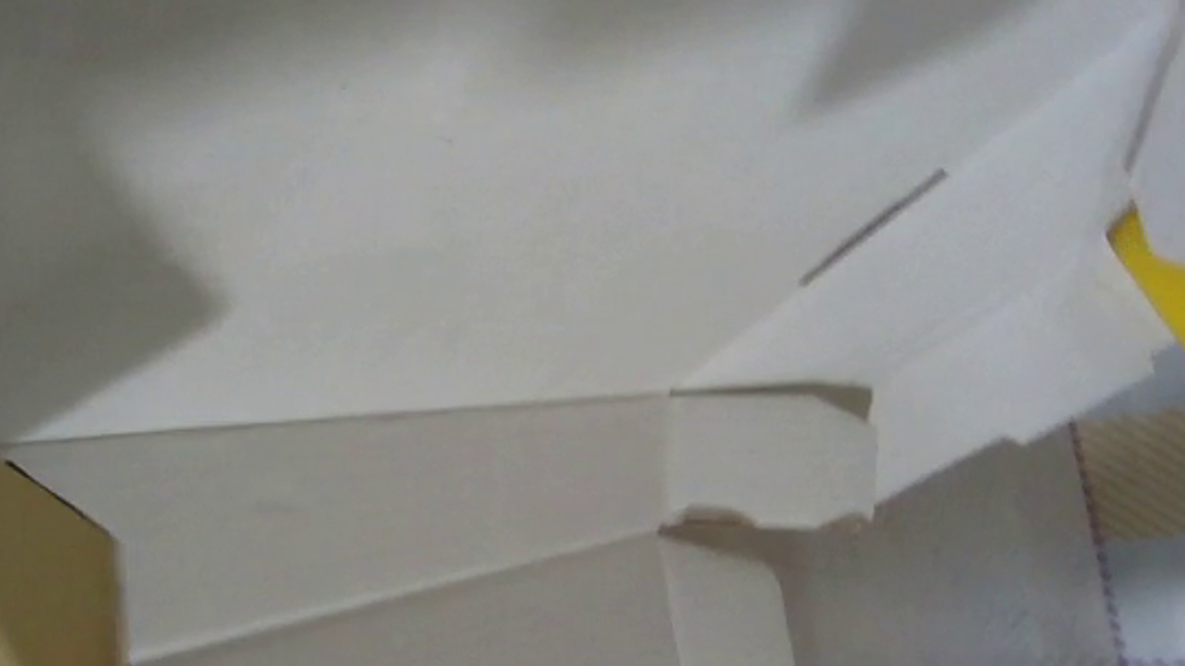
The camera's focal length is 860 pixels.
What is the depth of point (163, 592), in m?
0.15
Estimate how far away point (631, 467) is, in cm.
24.8
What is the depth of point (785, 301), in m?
0.23
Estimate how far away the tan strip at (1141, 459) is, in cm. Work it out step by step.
True span ≈ 8.5 cm
Edge pixels: (1136, 417), (1151, 536)
Apparent span = √((1151 − 1136)² + (536 − 417)²) = 120 px
Depth = focal length × true span ÷ apparent span = 860 × 8.5 ÷ 120 = 60.9 cm
